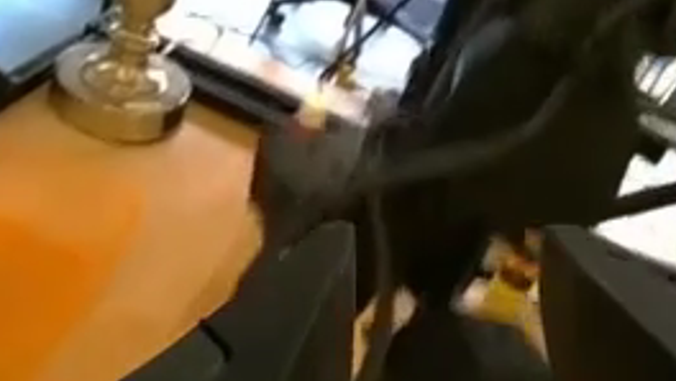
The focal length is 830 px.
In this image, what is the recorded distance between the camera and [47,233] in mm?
644

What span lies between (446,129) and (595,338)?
200mm

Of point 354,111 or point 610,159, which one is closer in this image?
point 610,159

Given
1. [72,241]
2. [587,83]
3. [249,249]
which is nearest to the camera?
[587,83]

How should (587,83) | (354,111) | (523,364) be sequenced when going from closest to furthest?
(587,83) → (523,364) → (354,111)

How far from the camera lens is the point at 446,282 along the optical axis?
323 mm

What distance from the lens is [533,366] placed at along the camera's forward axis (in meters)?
0.31

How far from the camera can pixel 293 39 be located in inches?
121.64

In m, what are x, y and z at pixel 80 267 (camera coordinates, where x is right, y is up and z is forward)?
(-0.189, -0.055, 0.626)

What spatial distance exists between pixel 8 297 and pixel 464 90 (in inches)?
16.57

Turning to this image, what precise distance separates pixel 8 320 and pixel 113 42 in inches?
12.07

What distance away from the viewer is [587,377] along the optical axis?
0.294ft

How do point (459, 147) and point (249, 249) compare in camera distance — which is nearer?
point (459, 147)

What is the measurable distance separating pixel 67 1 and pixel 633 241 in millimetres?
2333

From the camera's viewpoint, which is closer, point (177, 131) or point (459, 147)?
point (459, 147)

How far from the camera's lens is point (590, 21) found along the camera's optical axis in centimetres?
25.9

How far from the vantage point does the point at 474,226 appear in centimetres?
29.3

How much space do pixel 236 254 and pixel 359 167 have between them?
0.41 m

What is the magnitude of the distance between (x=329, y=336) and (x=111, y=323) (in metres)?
0.54

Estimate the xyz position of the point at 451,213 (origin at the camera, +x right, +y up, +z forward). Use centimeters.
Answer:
(4.1, -0.8, 29.6)

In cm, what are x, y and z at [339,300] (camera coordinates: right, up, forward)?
(0.0, -1.1, 8.8)

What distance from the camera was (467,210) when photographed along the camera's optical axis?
0.29m

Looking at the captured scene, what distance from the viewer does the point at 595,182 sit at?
26.6 cm
